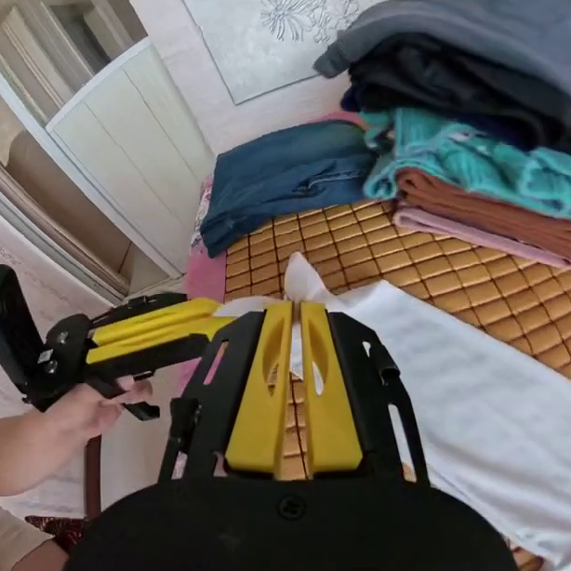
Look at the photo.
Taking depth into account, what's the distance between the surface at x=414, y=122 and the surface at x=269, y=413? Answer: about 281 millimetres
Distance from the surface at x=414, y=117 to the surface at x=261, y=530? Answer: about 309 millimetres
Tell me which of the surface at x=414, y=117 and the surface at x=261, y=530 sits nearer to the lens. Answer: the surface at x=261, y=530
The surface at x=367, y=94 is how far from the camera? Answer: about 241 millimetres
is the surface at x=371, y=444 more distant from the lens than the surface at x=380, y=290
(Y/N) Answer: N
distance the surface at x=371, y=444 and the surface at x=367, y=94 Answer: about 323 millimetres
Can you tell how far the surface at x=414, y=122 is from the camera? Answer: about 213 millimetres
